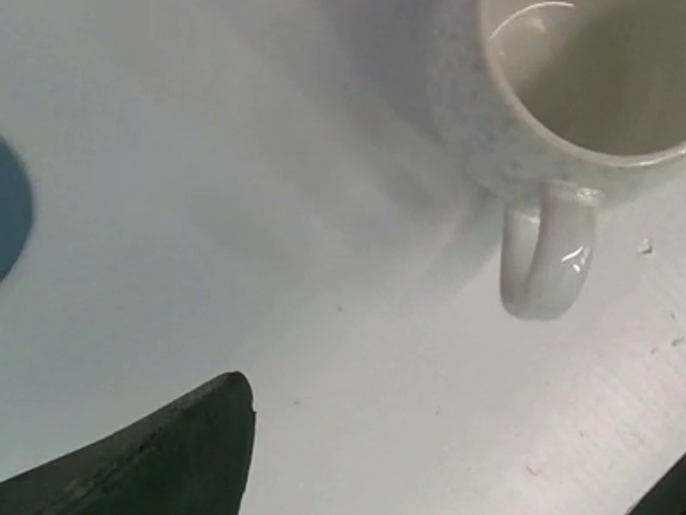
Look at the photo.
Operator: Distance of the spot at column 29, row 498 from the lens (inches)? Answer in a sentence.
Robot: The range from the camera to the spot at column 29, row 498 is 3.7 in.
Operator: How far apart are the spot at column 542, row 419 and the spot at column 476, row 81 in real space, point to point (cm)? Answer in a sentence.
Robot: distance from the spot at column 542, row 419 to the spot at column 476, row 81 is roughly 13.9 cm
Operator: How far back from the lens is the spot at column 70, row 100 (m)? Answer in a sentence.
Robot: Measured from the camera, the spot at column 70, row 100 is 0.286 m away.
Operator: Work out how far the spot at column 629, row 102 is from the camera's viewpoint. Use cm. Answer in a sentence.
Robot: The distance from the camera to the spot at column 629, row 102 is 27.0 cm.
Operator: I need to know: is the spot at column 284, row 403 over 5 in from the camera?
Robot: yes
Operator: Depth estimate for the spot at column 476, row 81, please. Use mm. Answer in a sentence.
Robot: From the viewpoint of this photo, the spot at column 476, row 81 is 204 mm away.
